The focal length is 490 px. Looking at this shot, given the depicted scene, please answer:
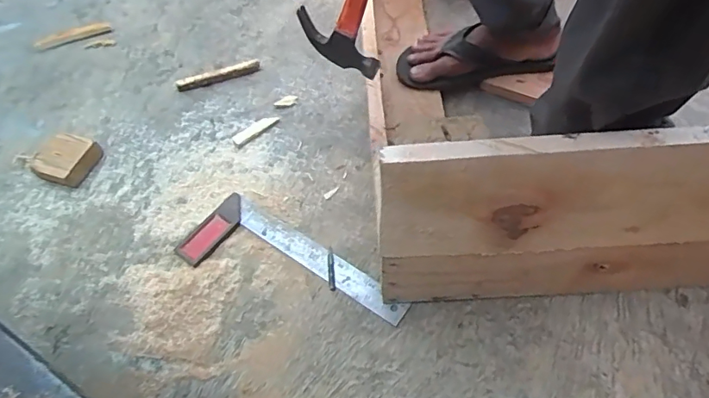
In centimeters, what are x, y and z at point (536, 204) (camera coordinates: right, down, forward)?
(16.3, 0.5, 43.6)

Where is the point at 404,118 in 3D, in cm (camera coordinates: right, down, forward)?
(7.7, -12.3, 74.2)

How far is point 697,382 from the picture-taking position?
534mm

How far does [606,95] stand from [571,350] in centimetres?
32.8

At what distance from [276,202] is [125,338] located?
258 millimetres

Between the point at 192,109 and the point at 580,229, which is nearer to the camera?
the point at 580,229

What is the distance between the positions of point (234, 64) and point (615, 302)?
27.71 inches

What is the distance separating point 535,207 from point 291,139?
435 millimetres

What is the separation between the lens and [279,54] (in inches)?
34.97

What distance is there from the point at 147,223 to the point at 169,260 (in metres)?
0.075

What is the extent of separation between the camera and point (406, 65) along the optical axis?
785mm

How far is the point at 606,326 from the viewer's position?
1.880 ft

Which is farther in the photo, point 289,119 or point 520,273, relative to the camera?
point 289,119

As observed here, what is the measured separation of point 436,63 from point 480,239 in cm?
37.6

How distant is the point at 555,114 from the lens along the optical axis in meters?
0.398

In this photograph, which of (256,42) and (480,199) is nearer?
(480,199)

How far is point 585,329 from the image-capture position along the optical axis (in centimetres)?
57.4

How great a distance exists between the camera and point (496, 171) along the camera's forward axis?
1.317 feet

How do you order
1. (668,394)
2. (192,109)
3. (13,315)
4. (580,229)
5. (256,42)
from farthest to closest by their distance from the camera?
(256,42) > (192,109) > (13,315) > (668,394) > (580,229)

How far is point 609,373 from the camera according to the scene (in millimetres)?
545

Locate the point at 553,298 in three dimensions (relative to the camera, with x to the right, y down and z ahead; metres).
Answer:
(0.244, 0.122, 0.597)

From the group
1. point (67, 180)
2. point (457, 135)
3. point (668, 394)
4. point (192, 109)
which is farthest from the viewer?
point (192, 109)

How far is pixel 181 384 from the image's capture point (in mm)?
569
